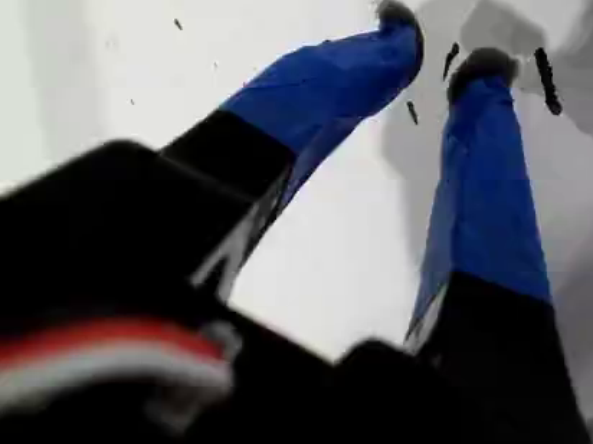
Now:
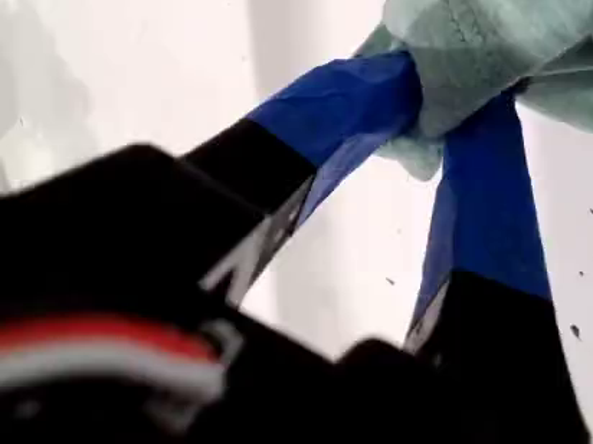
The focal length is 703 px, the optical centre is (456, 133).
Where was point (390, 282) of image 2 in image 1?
out of view
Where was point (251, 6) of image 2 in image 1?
out of view
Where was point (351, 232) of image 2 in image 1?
out of view
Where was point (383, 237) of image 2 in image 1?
out of view
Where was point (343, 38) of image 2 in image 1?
out of view
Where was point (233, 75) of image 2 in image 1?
out of view
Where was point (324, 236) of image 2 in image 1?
out of view
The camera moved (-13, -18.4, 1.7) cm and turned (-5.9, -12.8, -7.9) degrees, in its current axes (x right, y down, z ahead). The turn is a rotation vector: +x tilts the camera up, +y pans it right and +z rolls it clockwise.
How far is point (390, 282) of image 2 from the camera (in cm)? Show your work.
Same point in image 1: out of view, so can't triangulate
Depth ≈ 32.2 cm
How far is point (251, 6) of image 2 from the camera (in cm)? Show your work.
Same point in image 1: out of view, so can't triangulate
Depth ≈ 36.4 cm
